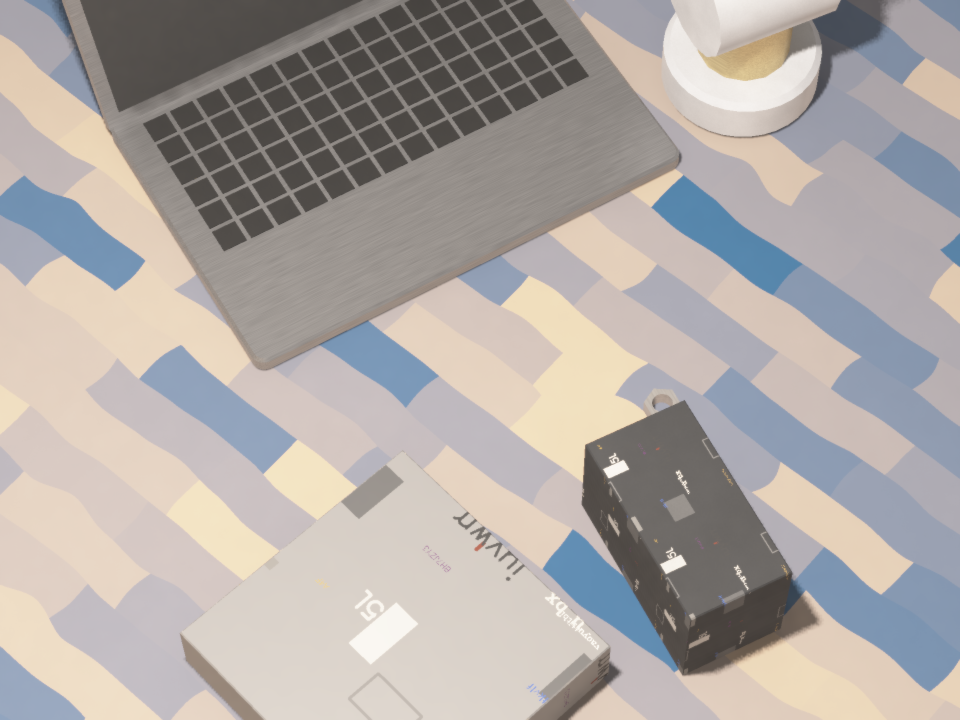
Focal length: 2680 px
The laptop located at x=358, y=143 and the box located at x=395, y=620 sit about 0.34 m from each other.
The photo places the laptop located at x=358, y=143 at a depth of 1.69 m.
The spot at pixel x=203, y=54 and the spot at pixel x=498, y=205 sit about 0.21 m from each other.
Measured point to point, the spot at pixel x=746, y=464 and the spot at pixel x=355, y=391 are 0.24 m apart.
